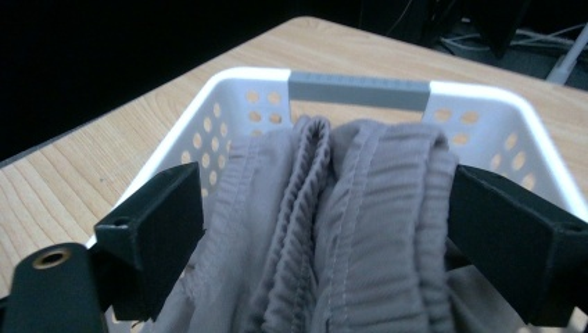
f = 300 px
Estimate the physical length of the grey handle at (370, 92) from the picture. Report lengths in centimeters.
Based on the photo, the length of the grey handle at (370, 92) is estimated at 7.9 cm.
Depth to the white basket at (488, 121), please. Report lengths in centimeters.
From the viewpoint of this photo, the white basket at (488, 121) is 16.2 cm away.
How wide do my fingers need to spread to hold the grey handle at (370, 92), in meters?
In reality, the grey handle at (370, 92) is 0.016 m wide.
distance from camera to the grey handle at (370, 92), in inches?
The grey handle at (370, 92) sits 6.7 in from the camera.
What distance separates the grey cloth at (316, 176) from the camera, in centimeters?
The grey cloth at (316, 176) lies at roughly 10.3 cm from the camera.
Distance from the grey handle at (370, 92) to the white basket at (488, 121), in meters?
The distance separating the white basket at (488, 121) and the grey handle at (370, 92) is roughly 0.065 m.
